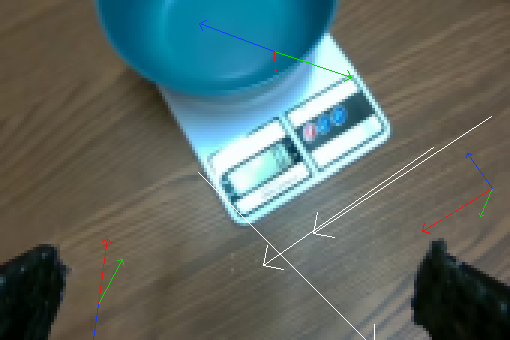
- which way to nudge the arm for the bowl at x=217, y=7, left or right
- left
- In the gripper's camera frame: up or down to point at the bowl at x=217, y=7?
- up
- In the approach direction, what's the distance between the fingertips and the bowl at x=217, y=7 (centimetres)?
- 26.4 cm
